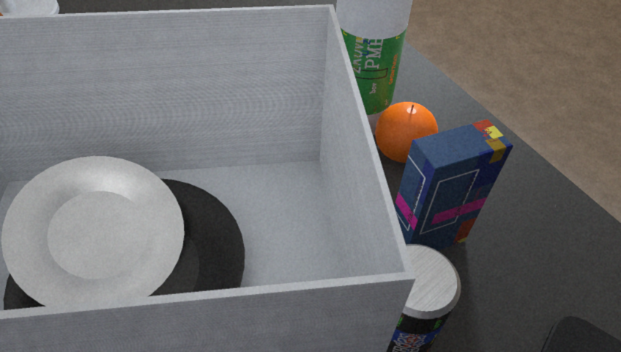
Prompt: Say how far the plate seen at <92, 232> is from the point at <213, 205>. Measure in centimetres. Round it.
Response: 13 cm.

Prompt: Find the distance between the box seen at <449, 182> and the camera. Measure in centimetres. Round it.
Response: 42 cm.

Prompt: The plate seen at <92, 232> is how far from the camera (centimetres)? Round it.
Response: 48 cm.

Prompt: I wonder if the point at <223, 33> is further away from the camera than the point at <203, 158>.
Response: No.

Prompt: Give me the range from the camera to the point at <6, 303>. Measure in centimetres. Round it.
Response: 44 cm.

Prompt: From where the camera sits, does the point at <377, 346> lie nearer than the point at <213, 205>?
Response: Yes.

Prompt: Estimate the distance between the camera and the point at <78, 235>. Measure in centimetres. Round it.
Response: 48 cm.

